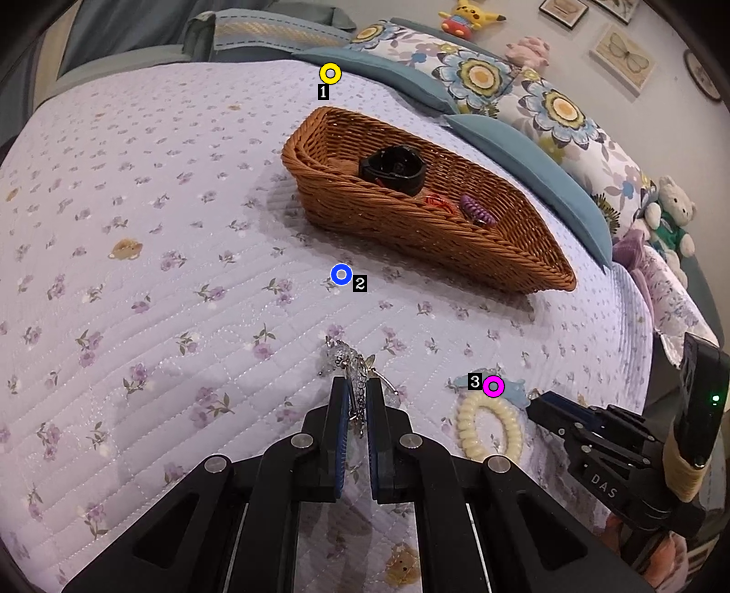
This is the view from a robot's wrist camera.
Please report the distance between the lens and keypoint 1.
Approximately 25.2 in

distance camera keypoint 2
Approximately 7.3 in

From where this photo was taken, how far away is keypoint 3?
Approximately 7.0 in

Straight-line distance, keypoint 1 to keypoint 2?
Approximately 33.7 in

